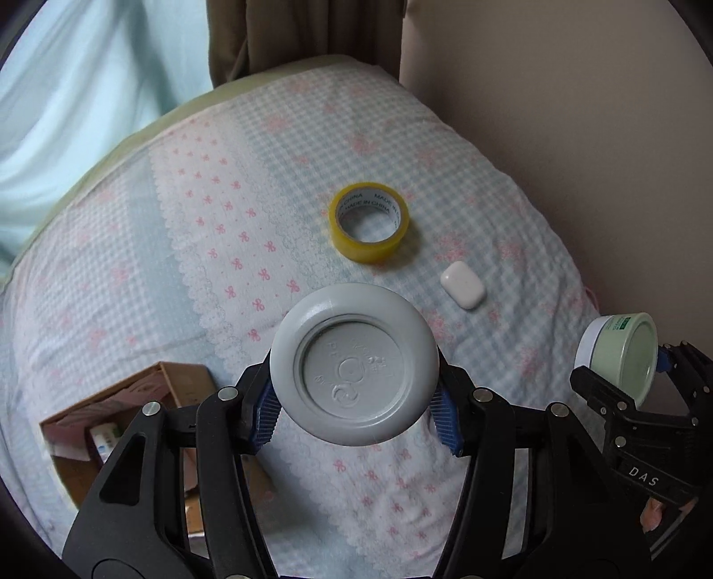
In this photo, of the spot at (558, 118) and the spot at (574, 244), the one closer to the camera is the spot at (558, 118).
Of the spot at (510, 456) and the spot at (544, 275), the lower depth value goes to the spot at (510, 456).
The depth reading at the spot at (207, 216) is 13.3 in.
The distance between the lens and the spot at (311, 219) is 13.7 in.
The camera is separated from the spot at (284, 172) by 14.5 in.
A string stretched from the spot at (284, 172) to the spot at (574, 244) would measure 22.9 in.
